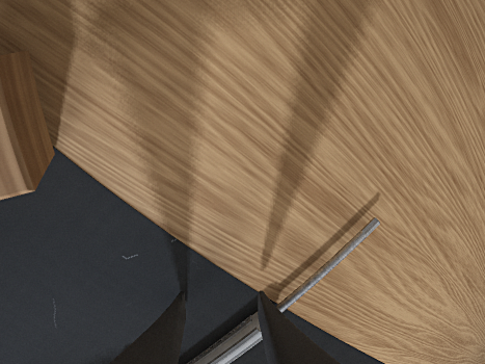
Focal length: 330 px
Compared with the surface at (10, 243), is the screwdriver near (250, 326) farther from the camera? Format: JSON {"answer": true}
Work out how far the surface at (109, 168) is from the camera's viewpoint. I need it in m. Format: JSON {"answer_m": 0.115}
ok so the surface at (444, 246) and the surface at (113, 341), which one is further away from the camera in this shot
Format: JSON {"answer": "surface at (444, 246)"}
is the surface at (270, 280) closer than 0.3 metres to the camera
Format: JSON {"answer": true}
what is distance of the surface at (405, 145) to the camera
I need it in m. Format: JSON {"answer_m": 0.157}
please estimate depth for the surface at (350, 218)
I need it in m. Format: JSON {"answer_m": 0.165}
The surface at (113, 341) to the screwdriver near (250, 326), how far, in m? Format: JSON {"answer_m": 0.072}
